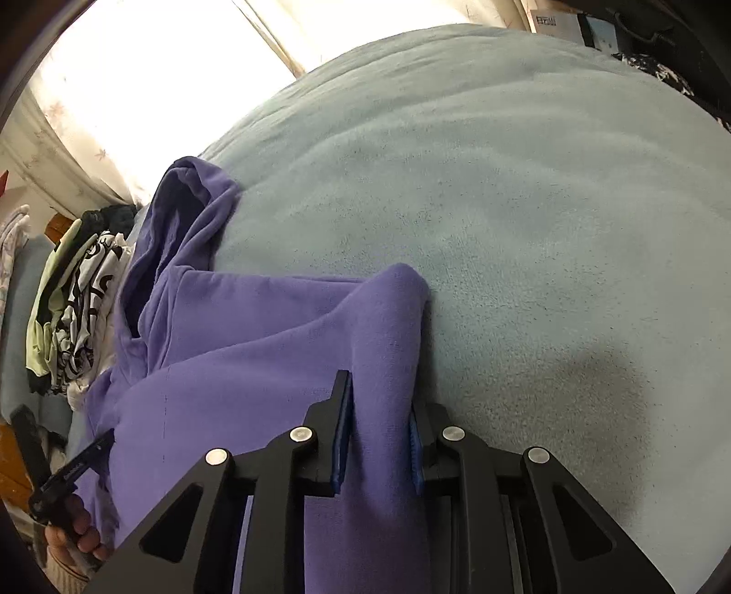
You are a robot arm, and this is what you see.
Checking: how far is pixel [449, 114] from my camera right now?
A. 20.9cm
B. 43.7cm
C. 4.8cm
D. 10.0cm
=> A.
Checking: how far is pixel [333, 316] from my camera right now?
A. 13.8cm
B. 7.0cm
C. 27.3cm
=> A.
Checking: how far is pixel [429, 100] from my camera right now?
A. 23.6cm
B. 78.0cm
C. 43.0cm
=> A.
